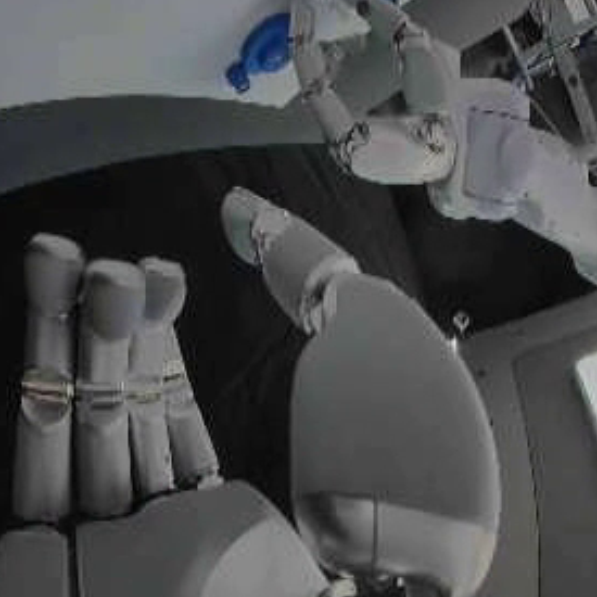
The z-distance from the camera to pixel <213, 100> is 29cm.
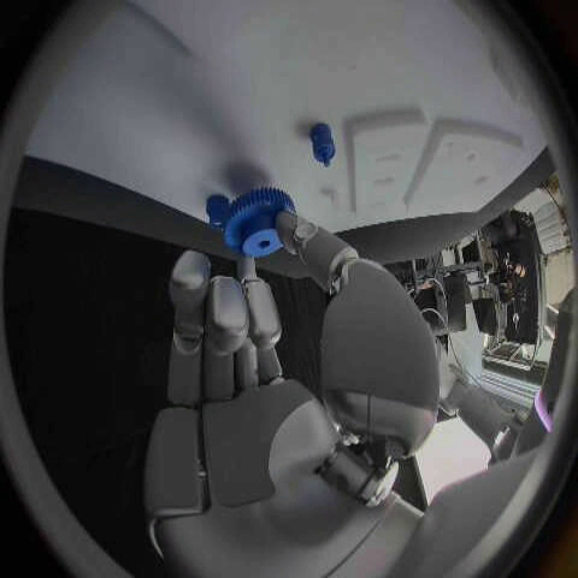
The z-distance from the camera to pixel <393, 163> is 10cm.
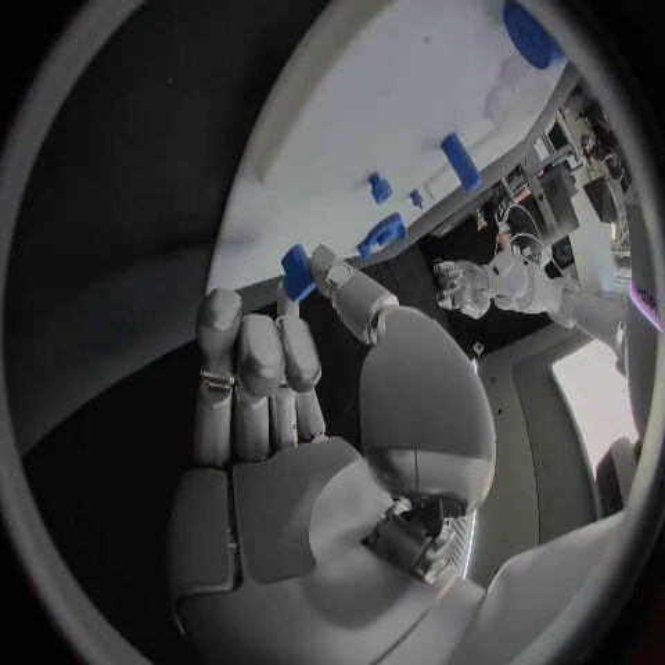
The z-distance from the camera to pixel <455, 234> is 218cm.
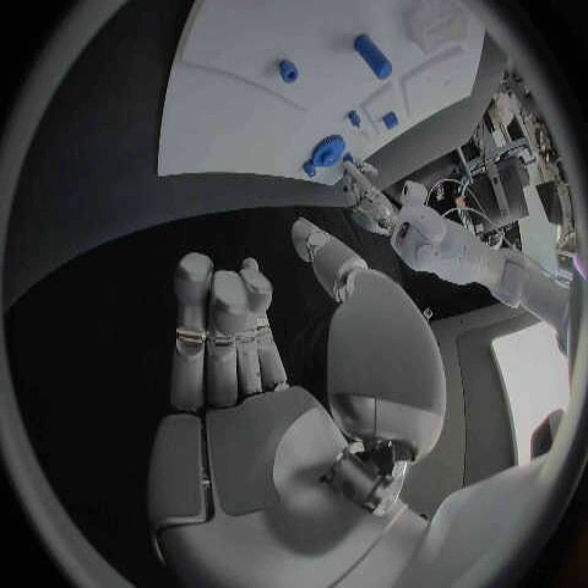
The z-distance from the camera to pixel <191, 130> is 11cm.
